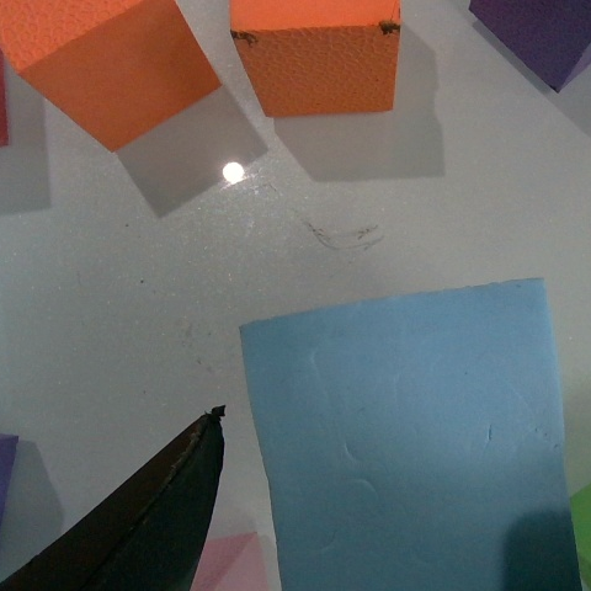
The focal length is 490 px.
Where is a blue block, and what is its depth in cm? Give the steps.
Pixel: (408, 411)
Edges: (265, 470), (562, 433)
Span in the image = √((562 − 265)² + (470 − 433)²) = 299 px
True span ≈ 5.3 cm
Depth = focal length × true span ÷ span in the image = 490 × 5.3 ÷ 299 = 8.7 cm
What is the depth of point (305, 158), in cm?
22.6
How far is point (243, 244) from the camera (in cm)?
22.1
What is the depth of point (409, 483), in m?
0.086
